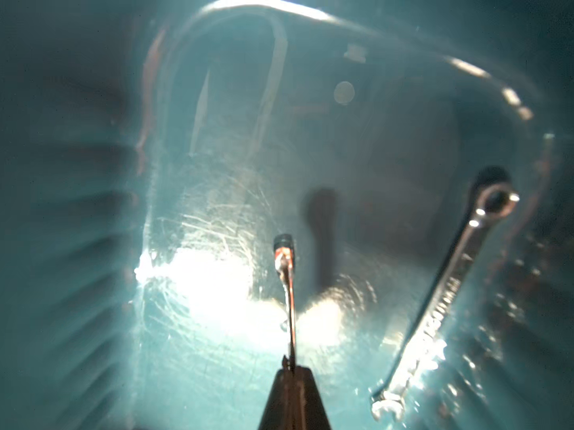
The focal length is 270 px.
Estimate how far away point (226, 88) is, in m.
0.09
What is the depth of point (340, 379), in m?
0.13
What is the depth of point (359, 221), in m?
0.10
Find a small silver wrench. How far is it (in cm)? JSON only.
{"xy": [493, 206], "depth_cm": 9.6}
